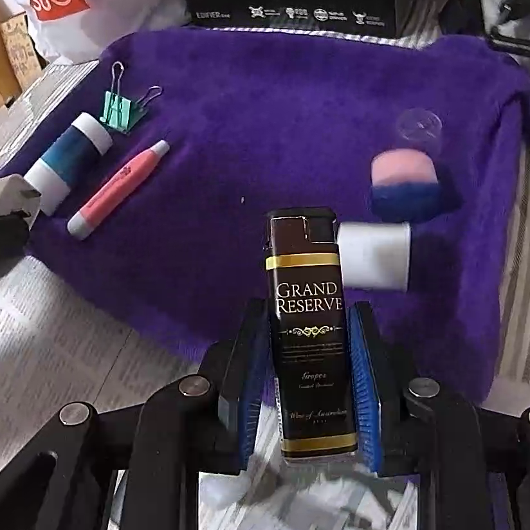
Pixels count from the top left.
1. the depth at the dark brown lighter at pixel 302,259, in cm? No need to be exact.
I'd estimate 12 cm.
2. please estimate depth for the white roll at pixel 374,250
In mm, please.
The camera is 165 mm from the white roll at pixel 374,250.
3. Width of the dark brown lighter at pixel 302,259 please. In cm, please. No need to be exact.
Best guess: 2 cm.
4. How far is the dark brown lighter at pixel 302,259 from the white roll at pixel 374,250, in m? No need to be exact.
Roughly 0.06 m.
